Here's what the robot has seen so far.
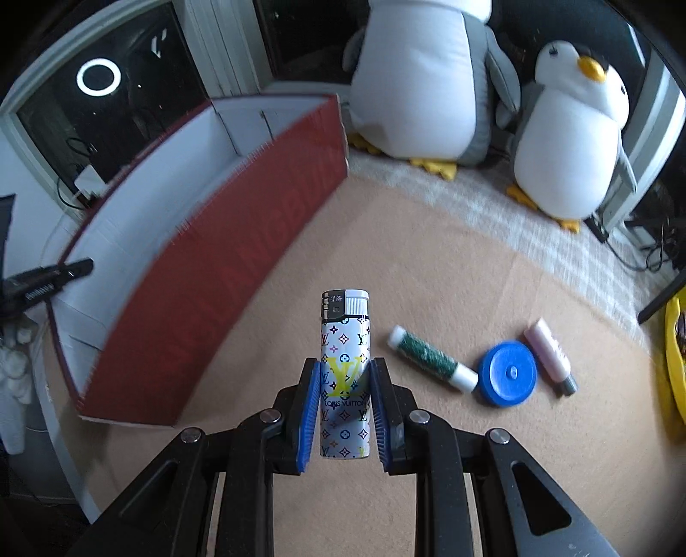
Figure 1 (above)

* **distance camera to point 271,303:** 21.9 cm
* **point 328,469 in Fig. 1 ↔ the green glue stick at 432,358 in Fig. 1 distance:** 10.8 cm
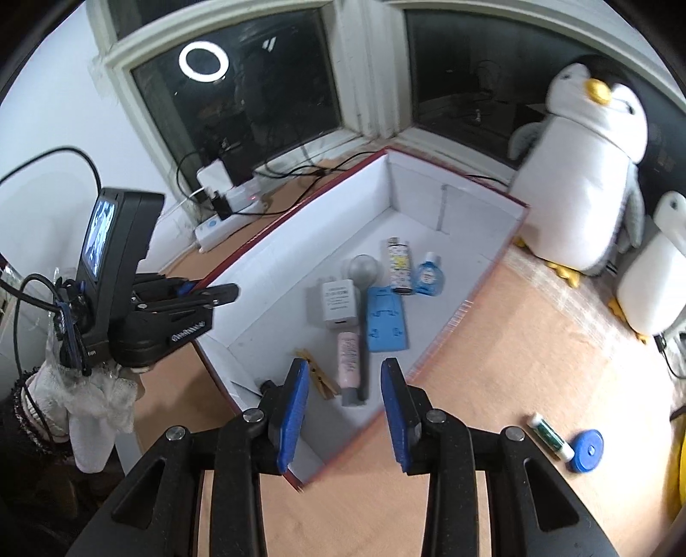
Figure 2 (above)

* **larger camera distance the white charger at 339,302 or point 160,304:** the white charger at 339,302
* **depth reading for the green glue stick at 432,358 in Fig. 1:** 17.3 cm
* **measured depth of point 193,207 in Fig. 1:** 28.5 cm
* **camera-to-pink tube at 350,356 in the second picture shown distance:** 24.8 cm
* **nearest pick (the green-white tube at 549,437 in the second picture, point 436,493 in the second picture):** point 436,493 in the second picture
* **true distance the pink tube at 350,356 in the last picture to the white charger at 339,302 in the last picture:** 5.9 cm
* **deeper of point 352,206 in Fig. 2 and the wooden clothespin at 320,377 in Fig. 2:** point 352,206 in Fig. 2
